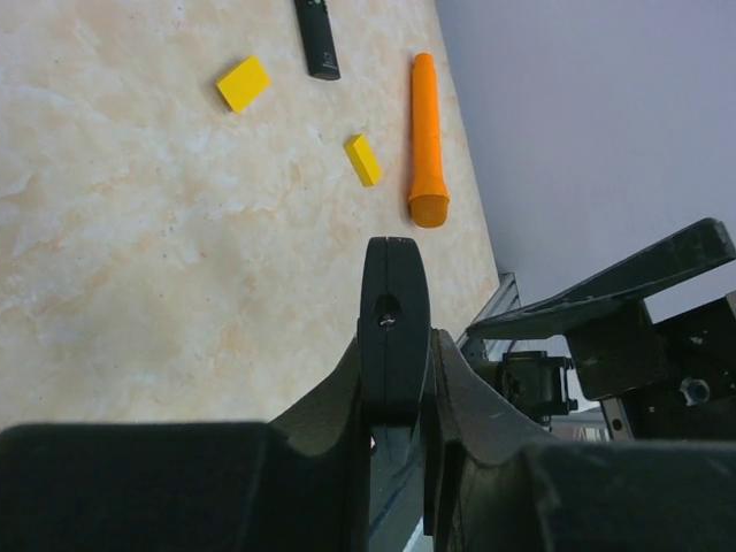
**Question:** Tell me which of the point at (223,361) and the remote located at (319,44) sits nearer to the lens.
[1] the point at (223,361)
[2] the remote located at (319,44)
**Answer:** 1

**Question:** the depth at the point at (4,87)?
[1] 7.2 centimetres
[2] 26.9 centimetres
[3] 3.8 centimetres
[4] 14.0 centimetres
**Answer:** 2

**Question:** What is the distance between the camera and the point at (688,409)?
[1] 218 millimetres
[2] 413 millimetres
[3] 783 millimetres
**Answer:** 1

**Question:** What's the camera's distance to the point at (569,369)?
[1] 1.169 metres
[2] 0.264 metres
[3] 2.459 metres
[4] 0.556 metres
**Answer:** 4

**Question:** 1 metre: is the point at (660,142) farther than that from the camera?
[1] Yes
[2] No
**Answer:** 2

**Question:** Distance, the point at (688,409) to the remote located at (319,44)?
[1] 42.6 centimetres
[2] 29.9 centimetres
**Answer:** 1

